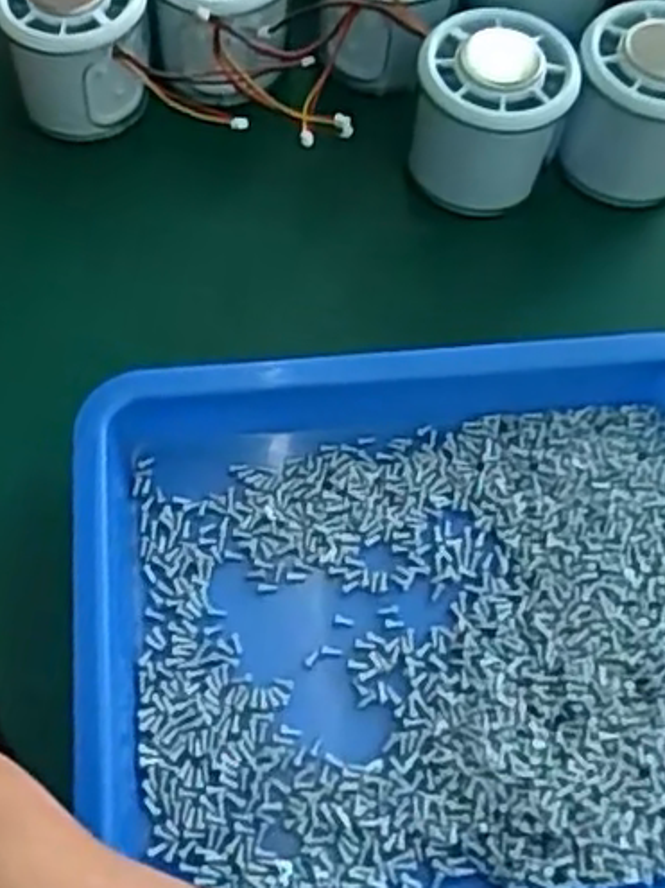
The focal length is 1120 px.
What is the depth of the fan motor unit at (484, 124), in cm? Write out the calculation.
Endpoints: (494, 8), (494, 216)
Real size ≈ 7.8 cm
Apparent size = 216 - 8 = 208 px
Distance from the camera = focal length * real size / apparent size = 1120 * 7.8 / 208 = 42.0 cm
